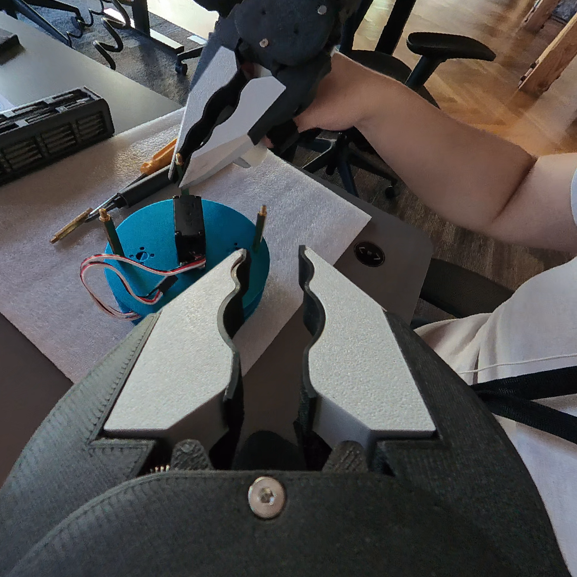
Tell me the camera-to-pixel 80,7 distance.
~1.83m

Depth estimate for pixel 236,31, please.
~0.22m

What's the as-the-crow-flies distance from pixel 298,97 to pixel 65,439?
~0.22m

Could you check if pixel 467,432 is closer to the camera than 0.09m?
yes

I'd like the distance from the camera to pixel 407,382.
~0.07m

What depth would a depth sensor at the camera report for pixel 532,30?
~4.02m

